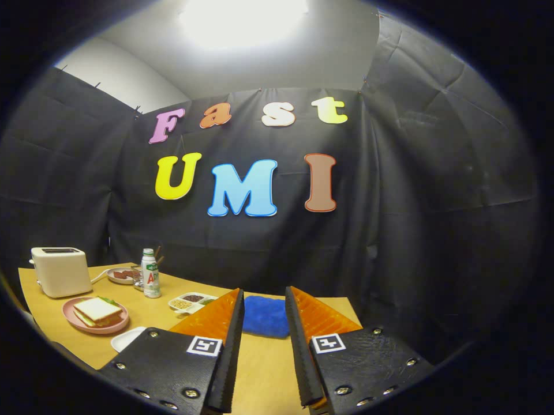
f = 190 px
The spot at (203, 291) appears at a camera distance of 25.0 inches.
The z-distance from the camera to the spot at (371, 334) is 2.4 inches.
The z-distance from the camera to the spot at (175, 135) is 42.2 inches.
From the viewpoint of this photo, the spot at (151, 312) is 15.1 inches away.
In this image, the spot at (127, 123) is behind the spot at (166, 302) by roughly 23.1 inches.
The distance between the lens and the spot at (208, 329) is 3.0 inches.
